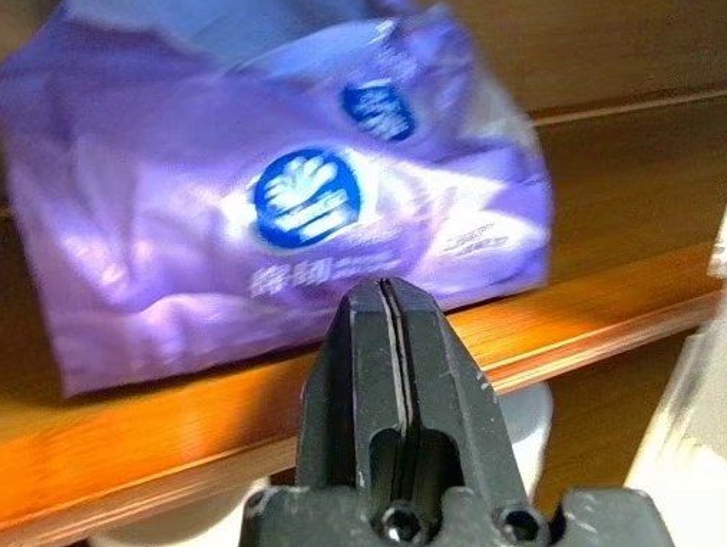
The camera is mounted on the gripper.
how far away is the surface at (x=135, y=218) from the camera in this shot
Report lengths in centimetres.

around 10.3 cm

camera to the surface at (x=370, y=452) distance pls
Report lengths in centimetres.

around 7.1 cm

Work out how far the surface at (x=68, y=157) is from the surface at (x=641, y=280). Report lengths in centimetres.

around 14.4 cm

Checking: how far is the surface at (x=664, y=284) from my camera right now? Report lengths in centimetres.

around 15.7 cm

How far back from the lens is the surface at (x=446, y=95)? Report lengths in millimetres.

around 149 mm

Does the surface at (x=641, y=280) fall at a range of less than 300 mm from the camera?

yes

